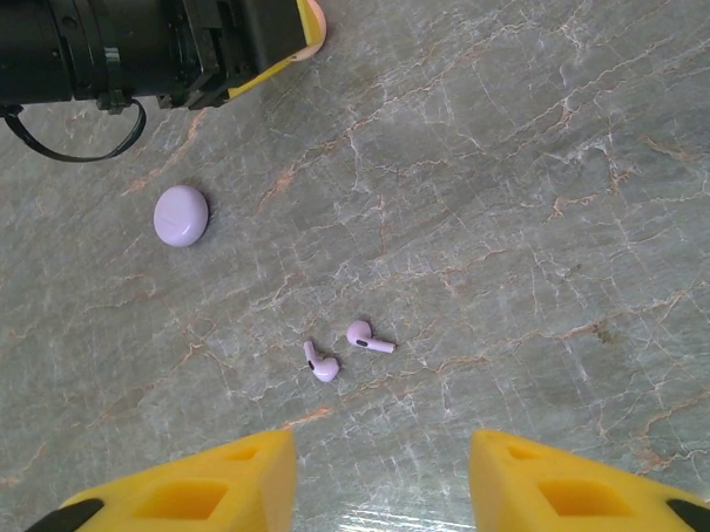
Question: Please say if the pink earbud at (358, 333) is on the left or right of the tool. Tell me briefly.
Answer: Left!

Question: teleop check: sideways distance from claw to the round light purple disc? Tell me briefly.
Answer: Just about 15.6 cm to the left.

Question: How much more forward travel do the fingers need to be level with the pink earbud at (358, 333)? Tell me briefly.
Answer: Looks like 17.7 cm.

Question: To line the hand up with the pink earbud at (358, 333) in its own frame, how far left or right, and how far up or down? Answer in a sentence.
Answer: Move 1.4 cm to the left and 8.6 cm down.

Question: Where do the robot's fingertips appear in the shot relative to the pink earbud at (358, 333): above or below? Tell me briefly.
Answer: In the shot, the robot's fingertips are below the pink earbud at (358, 333).

